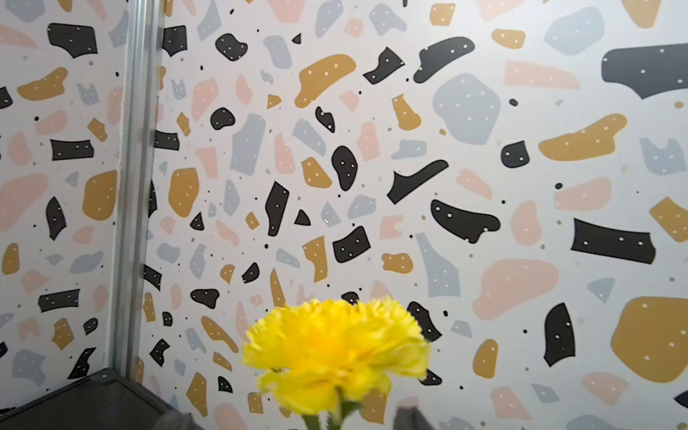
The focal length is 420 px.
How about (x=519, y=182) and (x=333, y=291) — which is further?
(x=333, y=291)

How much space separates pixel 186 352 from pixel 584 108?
52.4 centimetres

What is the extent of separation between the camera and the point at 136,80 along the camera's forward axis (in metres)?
0.510

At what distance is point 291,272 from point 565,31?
13.19 inches

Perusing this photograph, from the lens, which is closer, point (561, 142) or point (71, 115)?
point (561, 142)

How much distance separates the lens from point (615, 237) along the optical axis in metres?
0.355

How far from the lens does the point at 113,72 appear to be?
50.3 centimetres

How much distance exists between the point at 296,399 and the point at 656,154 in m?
0.336

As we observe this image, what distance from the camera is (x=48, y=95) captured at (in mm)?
443

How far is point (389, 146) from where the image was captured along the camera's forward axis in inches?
16.50

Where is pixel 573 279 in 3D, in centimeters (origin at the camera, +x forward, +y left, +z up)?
(36.9, -18.3, -4.8)

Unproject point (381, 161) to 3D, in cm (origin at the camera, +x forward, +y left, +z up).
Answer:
(42.3, -3.4, 5.1)

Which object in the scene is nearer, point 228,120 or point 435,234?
point 435,234

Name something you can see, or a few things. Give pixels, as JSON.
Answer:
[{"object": "yellow flower", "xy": [337, 355]}]

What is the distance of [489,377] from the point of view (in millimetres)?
403

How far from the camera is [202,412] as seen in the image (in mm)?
560

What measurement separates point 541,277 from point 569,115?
0.126m

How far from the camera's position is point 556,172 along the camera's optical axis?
366mm
